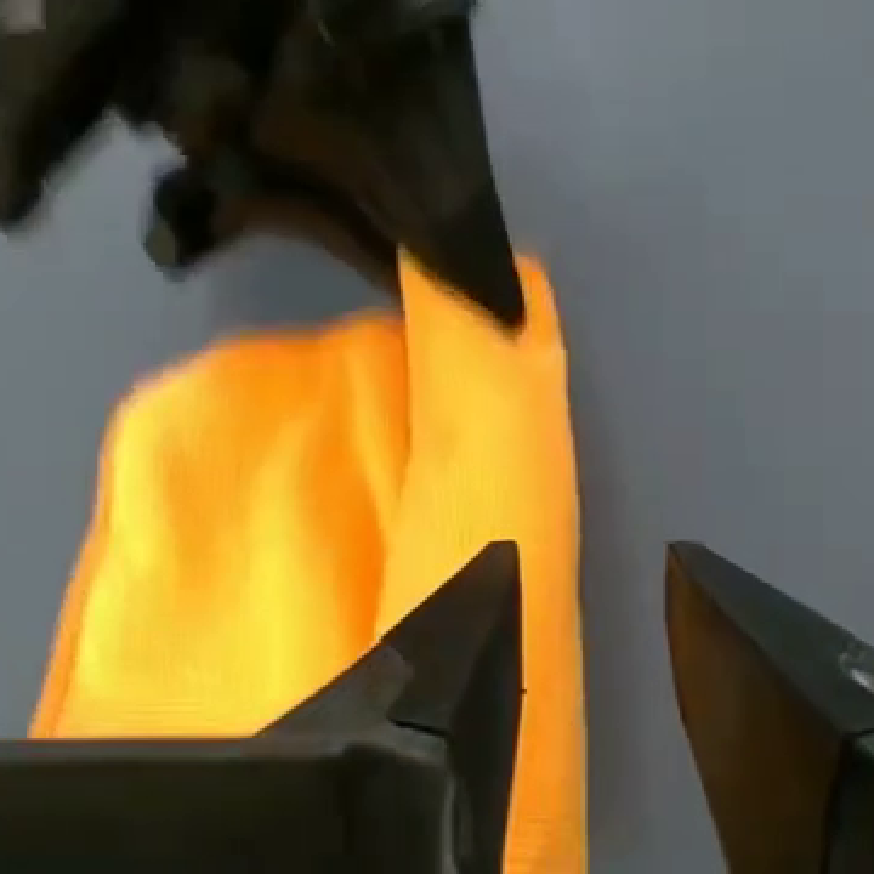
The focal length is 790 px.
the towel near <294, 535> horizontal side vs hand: Left
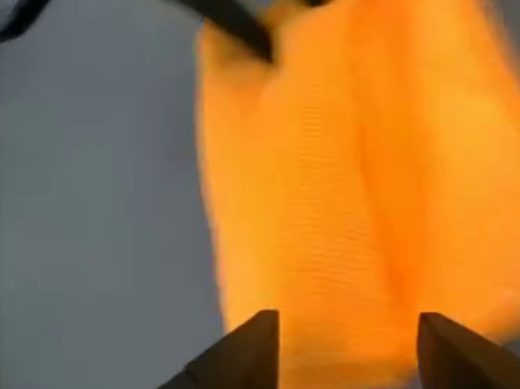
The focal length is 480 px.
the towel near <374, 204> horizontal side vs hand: Right
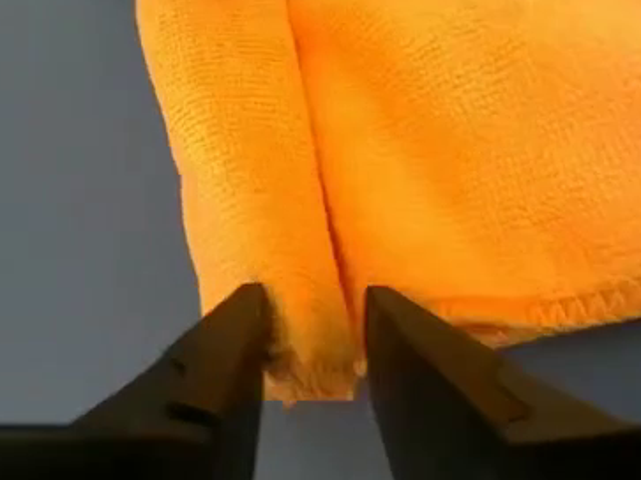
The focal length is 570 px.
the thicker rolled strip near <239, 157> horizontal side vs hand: Left
